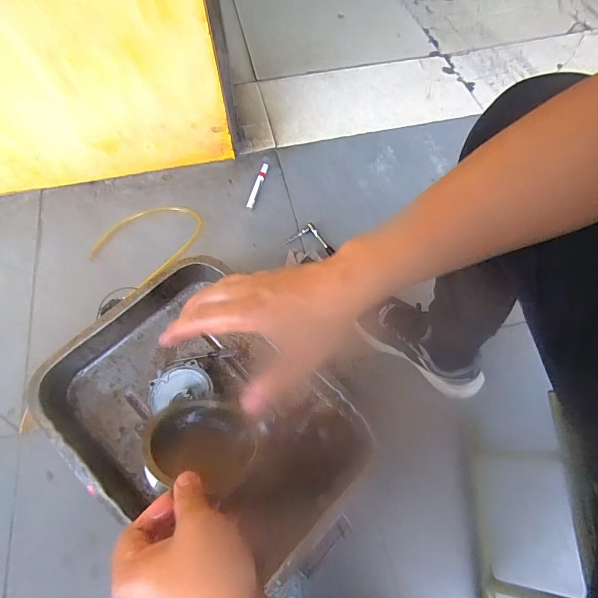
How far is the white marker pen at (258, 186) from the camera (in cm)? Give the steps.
Opposite edges: (266, 162), (248, 209)
Physical size across the line of sight ≈ 12.6 cm
Size in pixels = √((266 - 248)² + (209 - 162)²) = 50 px
Focal length ≈ 370 px
Distance = focal length · physical size / size in pixels = 370 · 12.6 / 50 = 93.2 cm
